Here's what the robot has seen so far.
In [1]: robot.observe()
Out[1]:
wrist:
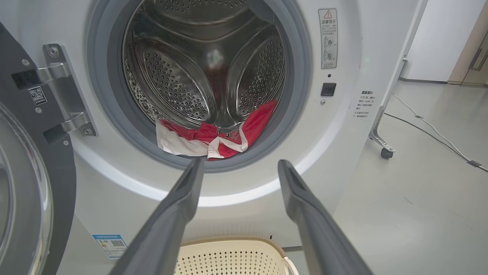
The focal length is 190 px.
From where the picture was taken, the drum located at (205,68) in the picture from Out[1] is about 0.602m away.
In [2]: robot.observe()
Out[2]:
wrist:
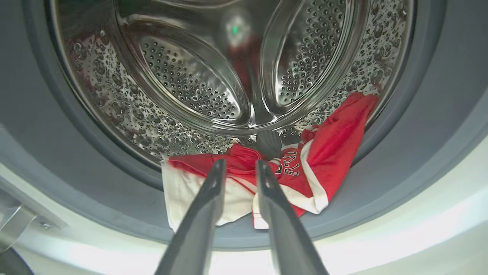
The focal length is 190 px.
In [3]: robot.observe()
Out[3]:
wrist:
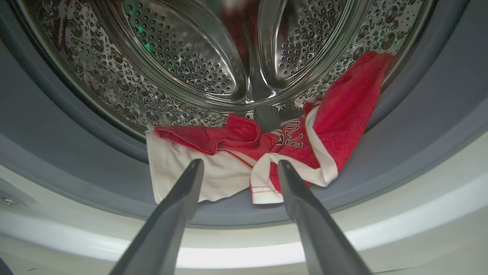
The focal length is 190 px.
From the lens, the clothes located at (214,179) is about 0.206m away.
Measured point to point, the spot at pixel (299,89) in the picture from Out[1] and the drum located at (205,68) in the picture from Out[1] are 0.427m apart.
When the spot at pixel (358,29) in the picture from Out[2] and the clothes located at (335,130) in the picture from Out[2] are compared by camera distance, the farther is the spot at pixel (358,29) in the picture from Out[2].
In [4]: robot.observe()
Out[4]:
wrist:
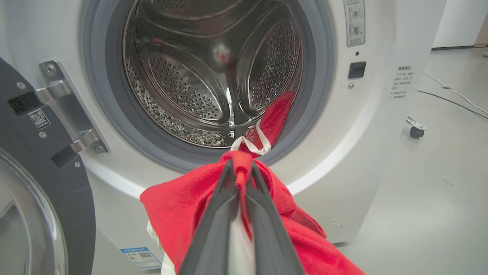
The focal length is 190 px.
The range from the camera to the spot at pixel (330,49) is 0.211m.
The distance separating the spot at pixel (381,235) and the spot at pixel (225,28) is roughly 0.796m.
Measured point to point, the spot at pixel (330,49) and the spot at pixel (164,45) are 0.499m apart.
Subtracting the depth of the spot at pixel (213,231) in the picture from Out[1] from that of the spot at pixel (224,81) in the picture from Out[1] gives 0.184m.
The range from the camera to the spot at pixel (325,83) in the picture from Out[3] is 0.403m.
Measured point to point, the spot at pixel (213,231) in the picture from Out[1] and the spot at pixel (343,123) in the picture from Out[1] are 0.363m apart.
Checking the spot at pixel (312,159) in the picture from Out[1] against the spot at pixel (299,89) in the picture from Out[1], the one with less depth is the spot at pixel (299,89) in the picture from Out[1].
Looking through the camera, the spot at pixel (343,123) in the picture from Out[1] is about 0.289m away.
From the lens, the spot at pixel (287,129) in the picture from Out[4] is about 0.278m away.
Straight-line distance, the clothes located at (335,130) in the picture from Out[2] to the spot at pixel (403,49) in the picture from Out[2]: 0.093m.
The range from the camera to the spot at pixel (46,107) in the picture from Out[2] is 0.131m.
